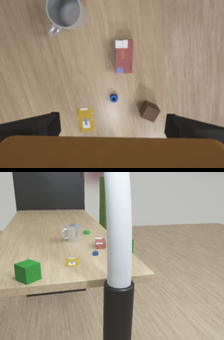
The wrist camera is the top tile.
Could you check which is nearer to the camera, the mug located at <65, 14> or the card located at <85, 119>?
the mug

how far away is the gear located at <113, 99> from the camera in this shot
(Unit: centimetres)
roughly 45.6 centimetres

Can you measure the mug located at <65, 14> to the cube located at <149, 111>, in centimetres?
roughly 34.3 centimetres

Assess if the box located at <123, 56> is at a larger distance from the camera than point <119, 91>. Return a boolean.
false

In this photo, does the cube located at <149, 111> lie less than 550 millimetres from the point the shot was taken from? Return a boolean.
true

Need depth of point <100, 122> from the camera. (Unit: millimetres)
roughly 490 millimetres

